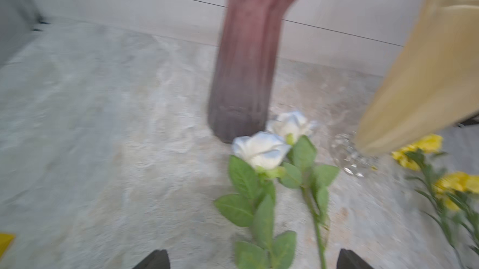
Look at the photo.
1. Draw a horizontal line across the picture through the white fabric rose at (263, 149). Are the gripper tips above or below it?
In the picture, the gripper tips are below the white fabric rose at (263, 149).
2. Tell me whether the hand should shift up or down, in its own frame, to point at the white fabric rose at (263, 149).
In the tool frame, the vertical direction toward the white fabric rose at (263, 149) is down.
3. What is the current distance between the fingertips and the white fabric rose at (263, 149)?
The white fabric rose at (263, 149) is located 158 millimeters from the end effector's fingertips.
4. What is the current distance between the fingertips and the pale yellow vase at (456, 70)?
The pale yellow vase at (456, 70) is located 227 millimeters from the end effector's fingertips.
